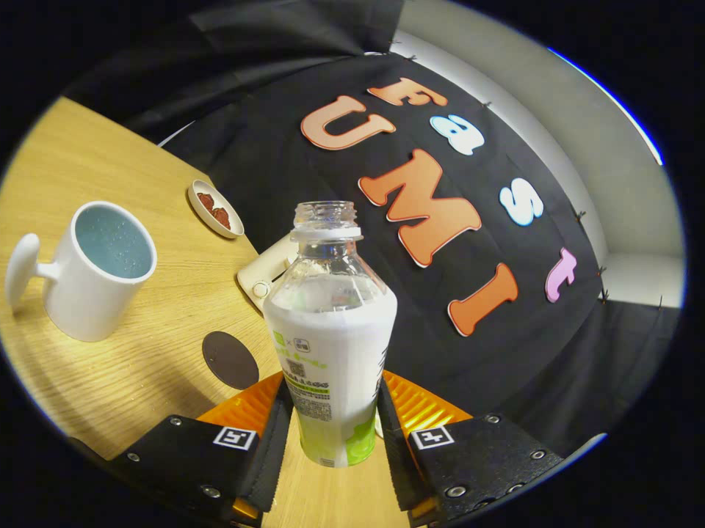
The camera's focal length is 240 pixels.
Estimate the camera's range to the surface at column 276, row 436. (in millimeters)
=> 71 millimeters.
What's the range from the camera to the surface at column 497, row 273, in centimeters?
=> 69.0 centimeters.
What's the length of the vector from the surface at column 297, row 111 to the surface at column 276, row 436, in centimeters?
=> 100.6 centimeters.
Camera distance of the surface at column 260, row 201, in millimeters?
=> 686 millimeters.
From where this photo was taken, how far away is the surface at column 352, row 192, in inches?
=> 27.1 inches.
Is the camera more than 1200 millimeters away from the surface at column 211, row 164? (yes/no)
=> No.
